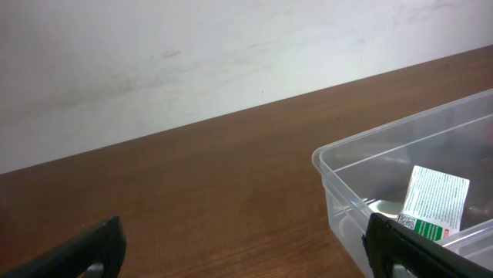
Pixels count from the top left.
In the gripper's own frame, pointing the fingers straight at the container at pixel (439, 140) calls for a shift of 232 millimetres right and 60 millimetres down.
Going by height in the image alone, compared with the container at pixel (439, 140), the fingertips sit lower.
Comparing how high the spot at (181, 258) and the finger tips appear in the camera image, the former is lower.
